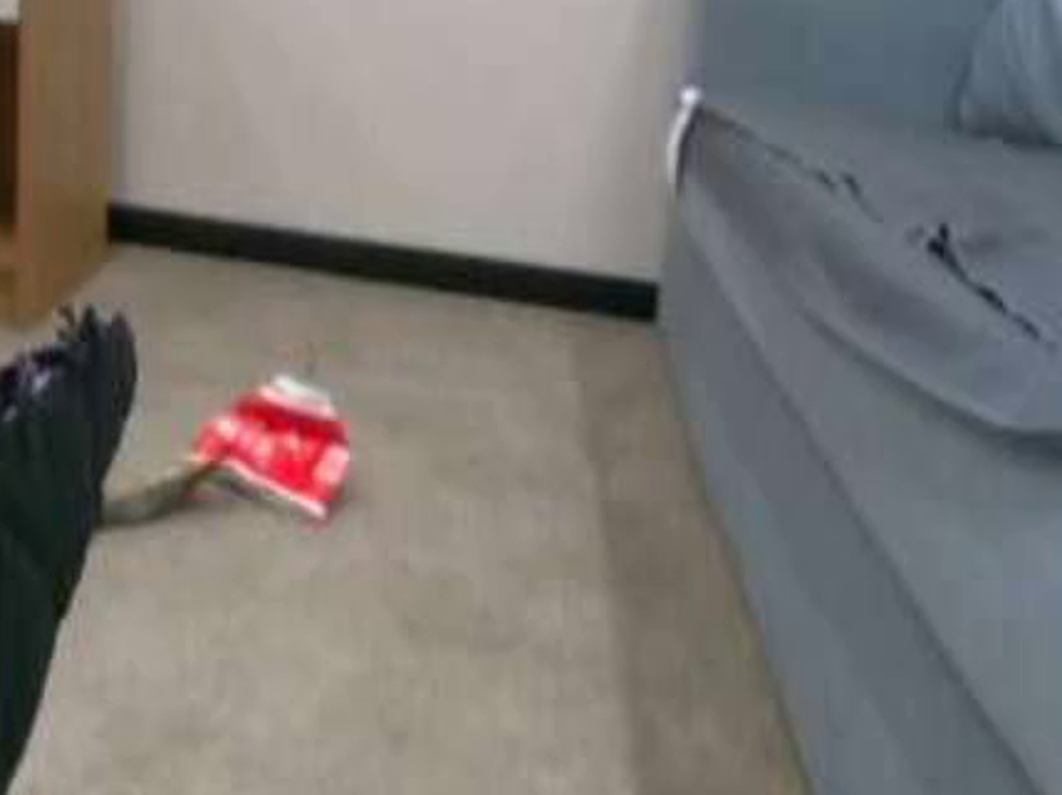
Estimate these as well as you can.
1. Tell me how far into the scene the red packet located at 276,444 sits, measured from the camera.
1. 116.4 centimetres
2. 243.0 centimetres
1
